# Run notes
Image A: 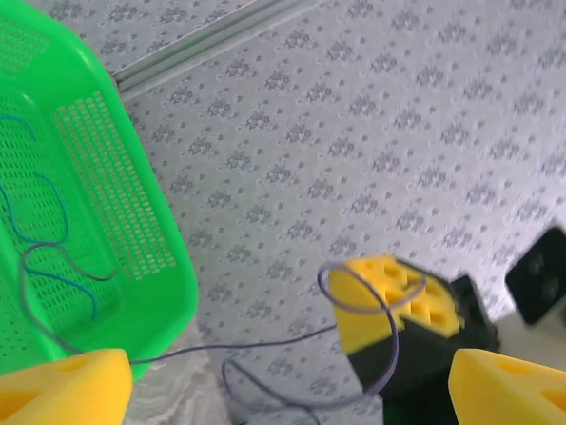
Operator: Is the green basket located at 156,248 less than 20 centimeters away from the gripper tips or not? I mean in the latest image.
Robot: no
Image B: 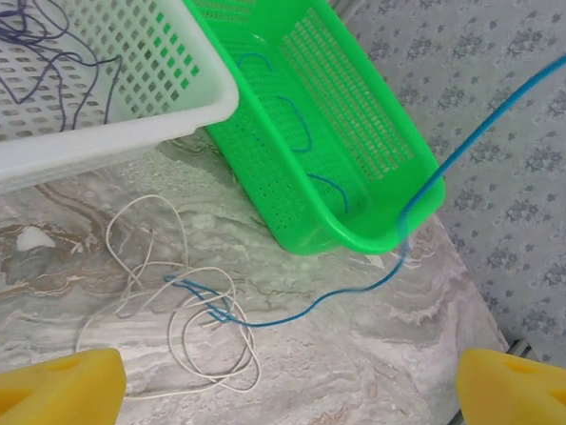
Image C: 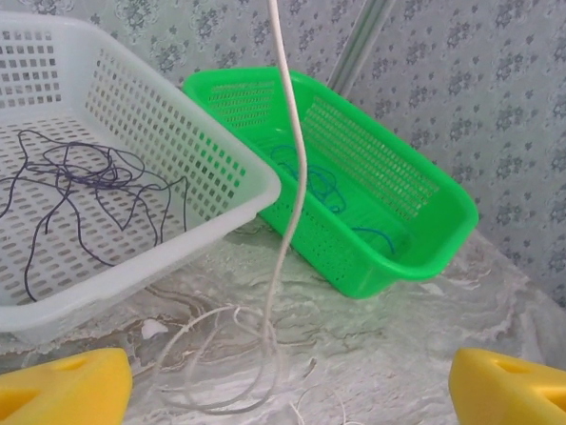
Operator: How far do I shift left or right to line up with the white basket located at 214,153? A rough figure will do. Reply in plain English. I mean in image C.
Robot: Around 8 centimeters left.
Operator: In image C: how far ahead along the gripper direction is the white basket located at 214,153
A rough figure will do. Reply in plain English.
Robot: Approximately 31 centimeters.
